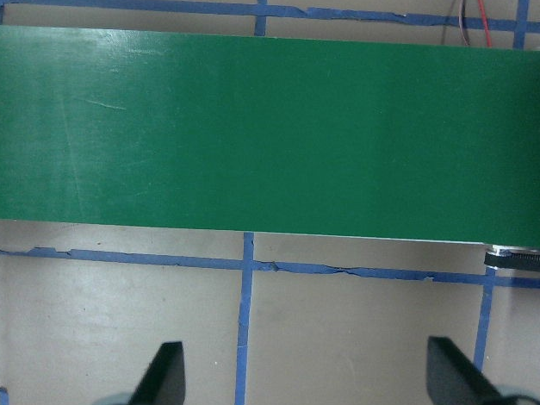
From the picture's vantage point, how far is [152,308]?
0.401m

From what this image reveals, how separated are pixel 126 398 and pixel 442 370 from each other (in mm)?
378

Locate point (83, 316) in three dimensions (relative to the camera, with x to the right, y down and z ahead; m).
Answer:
(-0.188, 0.115, 0.404)

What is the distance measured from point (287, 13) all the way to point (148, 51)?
0.136 m

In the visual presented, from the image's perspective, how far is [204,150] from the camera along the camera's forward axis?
31.4 cm

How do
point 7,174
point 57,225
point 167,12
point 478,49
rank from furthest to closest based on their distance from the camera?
1. point 57,225
2. point 167,12
3. point 7,174
4. point 478,49

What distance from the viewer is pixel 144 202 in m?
0.318

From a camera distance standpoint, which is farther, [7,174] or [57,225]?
[57,225]

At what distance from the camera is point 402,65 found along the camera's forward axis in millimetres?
301

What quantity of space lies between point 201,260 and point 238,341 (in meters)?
0.091

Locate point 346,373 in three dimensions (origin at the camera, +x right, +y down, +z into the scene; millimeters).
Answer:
(78, 173, 405)

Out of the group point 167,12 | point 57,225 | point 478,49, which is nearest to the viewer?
point 478,49

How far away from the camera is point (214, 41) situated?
0.302m

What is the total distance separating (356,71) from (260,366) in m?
0.294

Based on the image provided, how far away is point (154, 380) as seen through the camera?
118mm

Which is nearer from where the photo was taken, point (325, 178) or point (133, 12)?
point (325, 178)

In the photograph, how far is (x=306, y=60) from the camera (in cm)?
30.3

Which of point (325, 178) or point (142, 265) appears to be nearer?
point (325, 178)

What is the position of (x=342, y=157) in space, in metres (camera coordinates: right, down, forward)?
(0.056, -0.035, 0.312)

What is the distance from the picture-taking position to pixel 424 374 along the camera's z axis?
40.3cm

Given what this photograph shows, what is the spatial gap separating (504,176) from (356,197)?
11.5 centimetres

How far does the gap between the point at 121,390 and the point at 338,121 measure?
34.4 cm

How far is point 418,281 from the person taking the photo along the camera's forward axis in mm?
392
